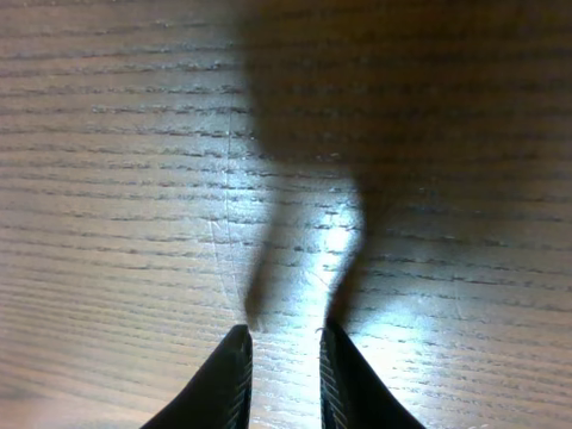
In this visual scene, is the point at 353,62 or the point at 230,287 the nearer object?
the point at 353,62

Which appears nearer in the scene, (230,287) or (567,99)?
(567,99)

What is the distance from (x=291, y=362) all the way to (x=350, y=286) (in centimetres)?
3.5

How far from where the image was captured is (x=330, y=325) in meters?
0.090

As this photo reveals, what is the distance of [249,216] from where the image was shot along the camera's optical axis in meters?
0.078

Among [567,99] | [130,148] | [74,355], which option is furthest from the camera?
[74,355]

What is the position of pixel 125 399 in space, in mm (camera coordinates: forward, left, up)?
(143, 59, -69)

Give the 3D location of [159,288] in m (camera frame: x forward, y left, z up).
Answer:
(0.099, 0.032, -0.019)

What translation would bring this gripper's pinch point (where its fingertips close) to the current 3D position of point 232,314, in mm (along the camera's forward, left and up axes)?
(4, 14, 9)

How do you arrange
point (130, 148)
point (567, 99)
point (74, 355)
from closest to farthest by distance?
1. point (567, 99)
2. point (130, 148)
3. point (74, 355)

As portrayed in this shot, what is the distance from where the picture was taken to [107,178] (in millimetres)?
80

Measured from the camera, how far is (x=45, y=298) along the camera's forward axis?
0.113m

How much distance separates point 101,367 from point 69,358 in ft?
0.039

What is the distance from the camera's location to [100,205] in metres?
0.085

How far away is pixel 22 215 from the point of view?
0.093 m

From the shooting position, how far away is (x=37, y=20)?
0.062 metres

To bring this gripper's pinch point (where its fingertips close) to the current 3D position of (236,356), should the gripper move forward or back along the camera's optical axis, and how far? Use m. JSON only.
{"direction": "back", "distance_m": 0.021}

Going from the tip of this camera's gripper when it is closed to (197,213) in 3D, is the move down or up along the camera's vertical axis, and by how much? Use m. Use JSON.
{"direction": "up", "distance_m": 0.035}

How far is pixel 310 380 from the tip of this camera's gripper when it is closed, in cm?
2.0

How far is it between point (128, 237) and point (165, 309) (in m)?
0.025

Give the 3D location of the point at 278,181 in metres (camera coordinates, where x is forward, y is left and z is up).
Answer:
(0.071, 0.001, 0.006)

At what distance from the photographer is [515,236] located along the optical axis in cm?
6.7

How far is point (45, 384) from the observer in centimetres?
15.1

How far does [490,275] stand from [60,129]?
0.288ft

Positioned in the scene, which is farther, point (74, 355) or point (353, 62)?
point (74, 355)

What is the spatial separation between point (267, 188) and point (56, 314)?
8.7cm
